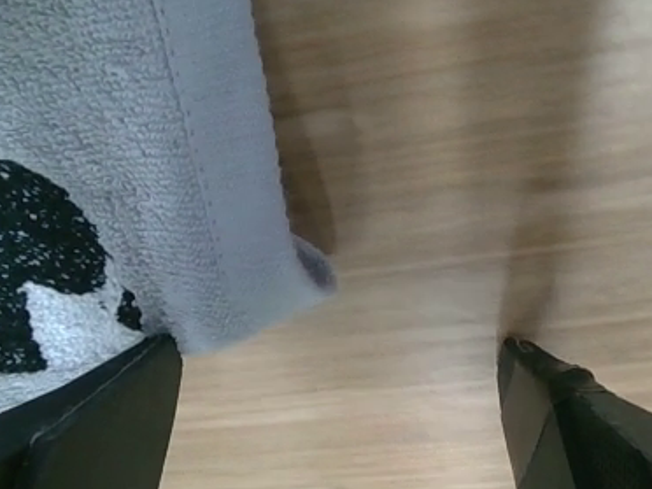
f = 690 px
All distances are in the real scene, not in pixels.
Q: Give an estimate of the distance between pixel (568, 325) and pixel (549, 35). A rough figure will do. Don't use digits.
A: Six centimetres
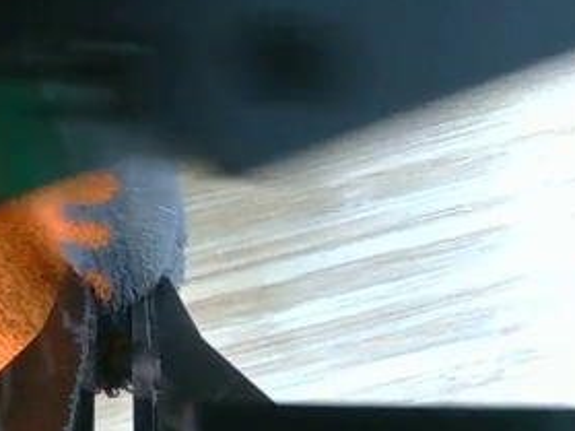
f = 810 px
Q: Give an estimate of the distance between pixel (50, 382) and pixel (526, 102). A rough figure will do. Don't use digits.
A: Eleven centimetres
